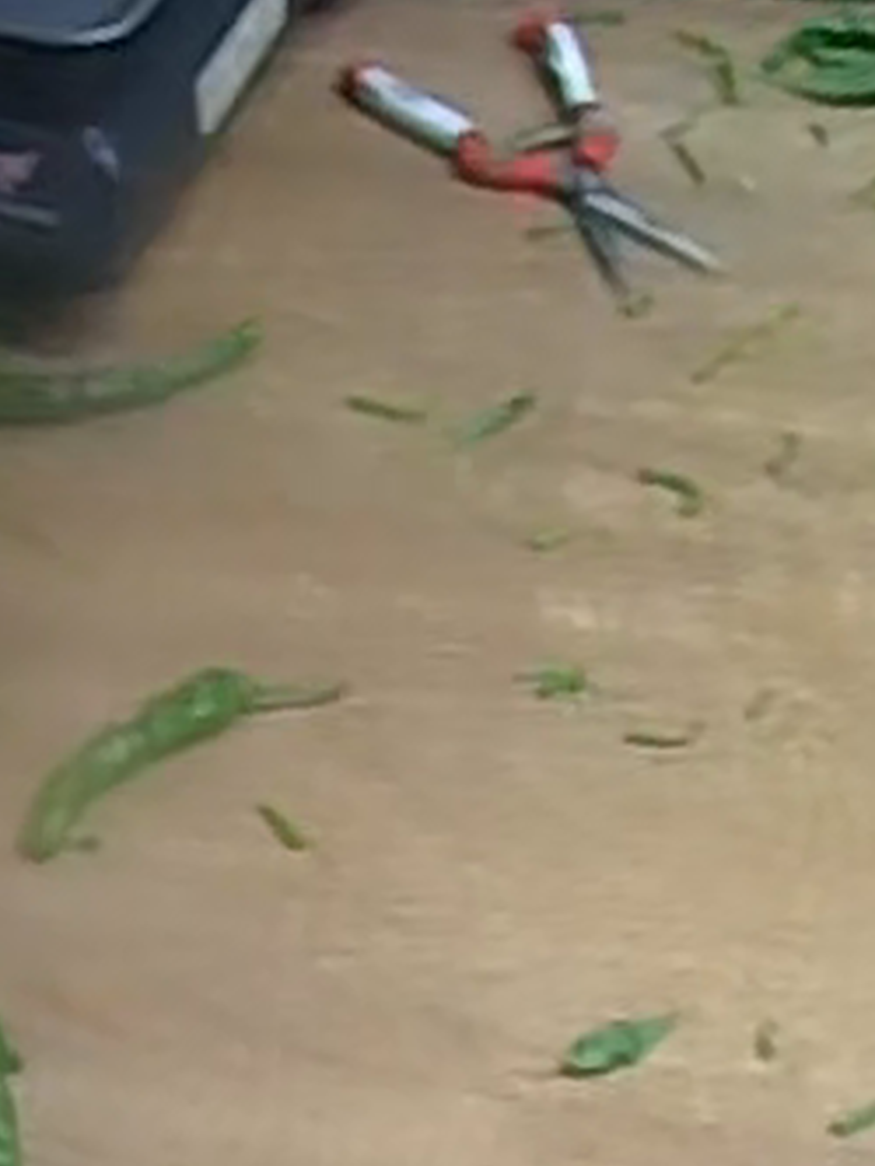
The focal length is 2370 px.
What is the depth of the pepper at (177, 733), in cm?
76.2
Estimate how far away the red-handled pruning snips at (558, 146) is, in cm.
100.3
